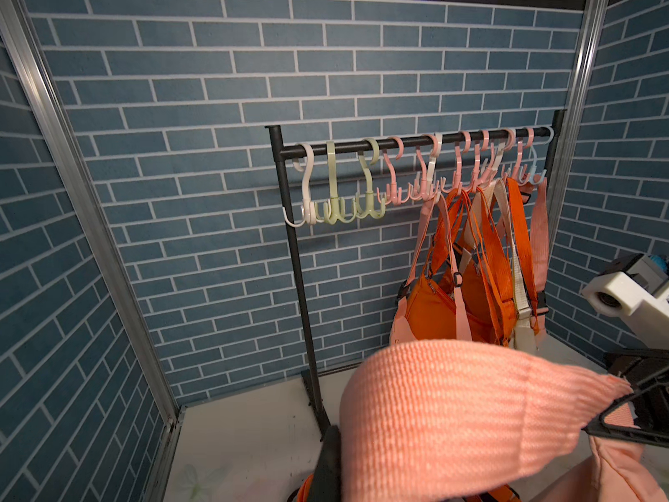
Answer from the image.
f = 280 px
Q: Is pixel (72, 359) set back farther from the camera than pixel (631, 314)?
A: Yes
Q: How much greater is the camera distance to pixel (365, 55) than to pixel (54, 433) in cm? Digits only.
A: 20.7
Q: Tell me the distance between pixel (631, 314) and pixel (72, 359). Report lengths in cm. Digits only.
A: 76.7
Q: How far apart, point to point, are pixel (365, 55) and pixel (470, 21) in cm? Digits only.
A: 27.0
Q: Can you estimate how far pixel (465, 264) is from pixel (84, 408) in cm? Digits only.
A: 84.0
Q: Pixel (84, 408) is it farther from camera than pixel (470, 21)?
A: No
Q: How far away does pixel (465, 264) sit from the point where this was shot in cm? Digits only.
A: 71.3
